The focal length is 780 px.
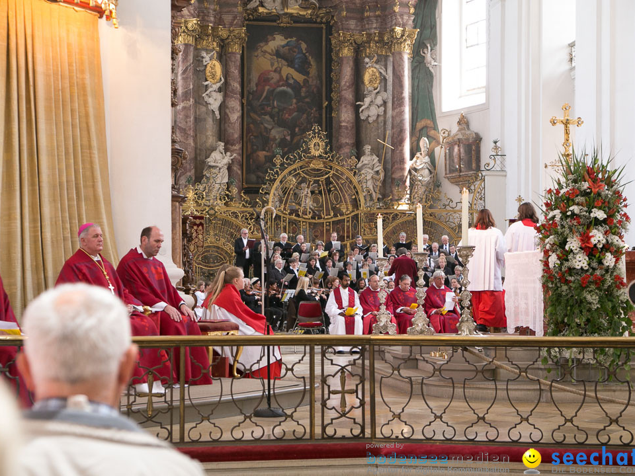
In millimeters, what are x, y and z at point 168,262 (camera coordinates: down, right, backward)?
(274, -1691, -8870)

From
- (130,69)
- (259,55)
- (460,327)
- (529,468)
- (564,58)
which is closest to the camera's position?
(529,468)

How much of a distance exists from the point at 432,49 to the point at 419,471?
2106 cm

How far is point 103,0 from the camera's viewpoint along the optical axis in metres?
7.58

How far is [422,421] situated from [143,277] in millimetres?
2981

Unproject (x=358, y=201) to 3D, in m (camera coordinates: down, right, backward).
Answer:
(-0.98, 1.12, -21.26)

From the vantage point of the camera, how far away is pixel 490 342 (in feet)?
17.2

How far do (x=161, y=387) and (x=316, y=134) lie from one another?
1621 cm

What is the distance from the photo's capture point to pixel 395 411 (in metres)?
7.02

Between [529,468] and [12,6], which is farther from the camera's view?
[12,6]

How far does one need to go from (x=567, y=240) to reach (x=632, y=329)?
181cm

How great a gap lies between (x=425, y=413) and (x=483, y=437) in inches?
38.0

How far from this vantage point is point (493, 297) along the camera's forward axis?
1130 cm

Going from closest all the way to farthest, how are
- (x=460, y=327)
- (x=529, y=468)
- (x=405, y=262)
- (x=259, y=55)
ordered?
(x=529, y=468)
(x=460, y=327)
(x=405, y=262)
(x=259, y=55)

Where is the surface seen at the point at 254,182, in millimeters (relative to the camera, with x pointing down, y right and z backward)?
(-1681, -1922, -23800)

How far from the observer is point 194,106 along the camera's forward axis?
22.9 meters

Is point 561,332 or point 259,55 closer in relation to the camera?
point 561,332

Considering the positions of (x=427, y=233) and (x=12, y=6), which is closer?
(x=12, y=6)

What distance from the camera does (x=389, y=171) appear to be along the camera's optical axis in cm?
2354

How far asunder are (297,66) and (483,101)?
233 inches

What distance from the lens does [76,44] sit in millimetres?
8012

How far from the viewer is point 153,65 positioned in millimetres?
8777

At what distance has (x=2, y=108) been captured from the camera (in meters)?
7.34
